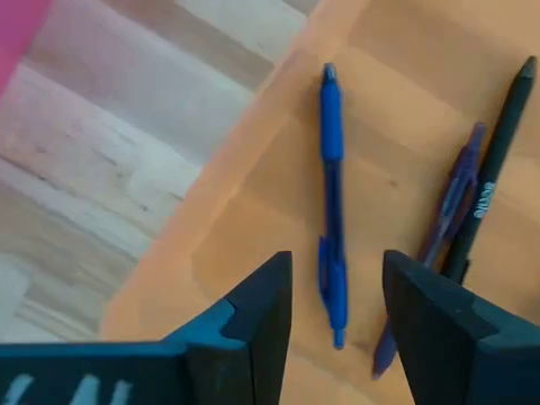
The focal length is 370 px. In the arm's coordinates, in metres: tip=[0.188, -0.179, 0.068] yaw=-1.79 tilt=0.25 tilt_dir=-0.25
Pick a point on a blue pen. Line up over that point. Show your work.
Blue pen: at (331, 248)
Going straight down, the gripper lands at: (328, 223)
Error right in the image ≈ 0.002 m
Error up in the image ≈ -0.012 m
Image right, in the arm's axes = (cos(yaw), sin(yaw)) = (cos(-1.79), sin(-1.79)) = (-0.217, -0.976)
Image up, in the arm's axes = (-sin(yaw), cos(yaw)) = (0.976, -0.217)
Move = error right × image right + error up × image up = 0.002 × (-0.217, -0.976) + (-0.012) × (0.976, -0.217) = (-0.012, 0.001) m
Target = tip + move = (0.188, -0.179) + (-0.012, 0.001) = (0.176, -0.178) m
Length of the move = √((-0.012)² + 0.001²) = 0.012 m
Lined up already (within 0.02 m)? 0.012 < 0.02, so yes
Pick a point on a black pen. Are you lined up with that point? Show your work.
Black pen: at (456, 262)
Going straight down, the gripper lands at: (328, 223)
Error right in the image ≈ 0.067 m
Error up in the image ≈ -0.020 m
Image right, in the arm's axes = (cos(yaw), sin(yaw)) = (cos(-1.79), sin(-1.79)) = (-0.217, -0.976)
Image up, in the arm's axes = (-sin(yaw), cos(yaw)) = (0.976, -0.217)
Move = error right × image right + error up × image up = 0.067 × (-0.217, -0.976) + (-0.020) × (0.976, -0.217) = (-0.034, -0.061) m
Target = tip + move = (0.188, -0.179) + (-0.034, -0.061) = (0.154, -0.240) m
Length of the move = √((-0.034)² + (-0.061)²) = 0.070 m
Lined up (within 0.02 m)? 0.070 ≥ 0.02, so no
